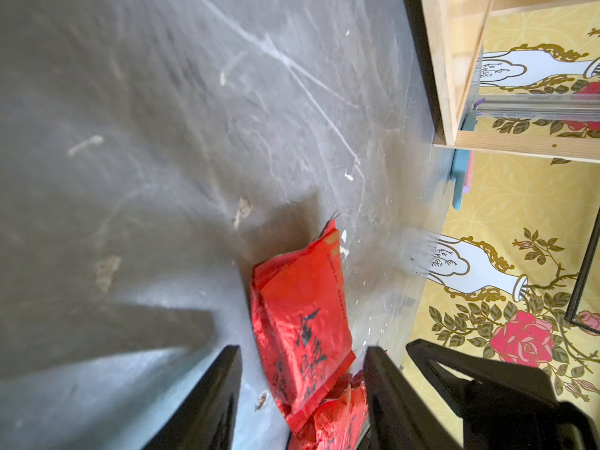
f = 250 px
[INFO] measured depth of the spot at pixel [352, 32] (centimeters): 12
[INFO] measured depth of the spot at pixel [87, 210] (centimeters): 6
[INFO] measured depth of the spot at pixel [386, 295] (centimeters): 33
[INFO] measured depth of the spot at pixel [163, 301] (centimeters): 8
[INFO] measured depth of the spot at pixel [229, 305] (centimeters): 10
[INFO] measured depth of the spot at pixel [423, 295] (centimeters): 74
